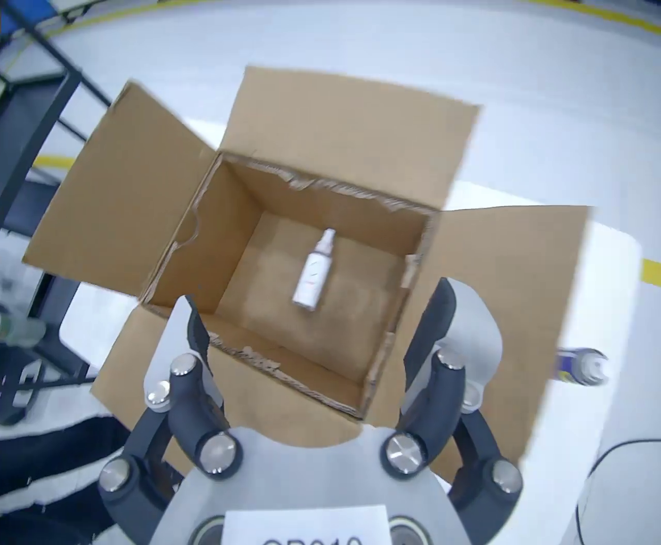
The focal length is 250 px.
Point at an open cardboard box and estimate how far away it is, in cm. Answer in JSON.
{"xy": [336, 118], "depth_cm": 29.7}
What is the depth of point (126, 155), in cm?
26.1
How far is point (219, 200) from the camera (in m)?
0.366
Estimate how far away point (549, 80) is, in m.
1.104
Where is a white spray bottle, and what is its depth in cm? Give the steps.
Pixel: (314, 271)
Edges: (302, 306), (330, 229)
Apparent span = sqrt((330 - 302)^2 + (306 - 229)^2) = 82 px
Real span: about 13.8 cm
Distance = focal length * real span / apparent span = 250 * 13.8 / 82 = 42.1 cm
